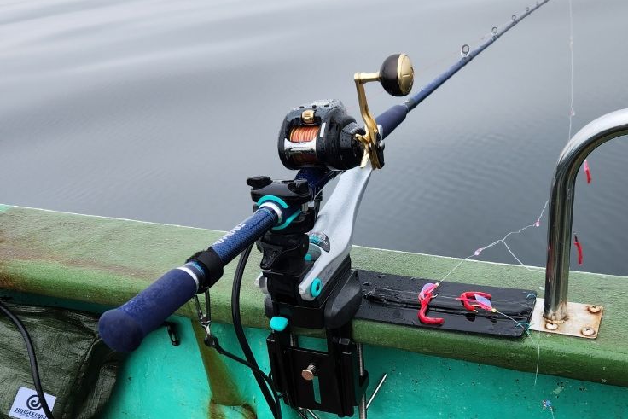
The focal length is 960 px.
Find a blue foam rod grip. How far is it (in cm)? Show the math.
Position in the image: (147, 311)
Edges: (104, 342), (190, 276)
Size in the image = sqrt((190 - 104)^2 + (342 - 276)^2) = 108 px
Real size: about 10.4 cm
Distance = focal length * real size / size in the image = 960 * 10.4 / 108 = 92.4 cm
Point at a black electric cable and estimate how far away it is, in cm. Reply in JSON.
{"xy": [265, 393], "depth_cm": 141.1}
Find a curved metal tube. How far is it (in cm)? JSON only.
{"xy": [616, 129], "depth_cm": 111.4}
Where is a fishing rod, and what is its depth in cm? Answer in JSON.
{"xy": [299, 235], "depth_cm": 120.0}
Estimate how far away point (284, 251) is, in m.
1.20
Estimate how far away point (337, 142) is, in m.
1.22
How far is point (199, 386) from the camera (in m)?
1.61
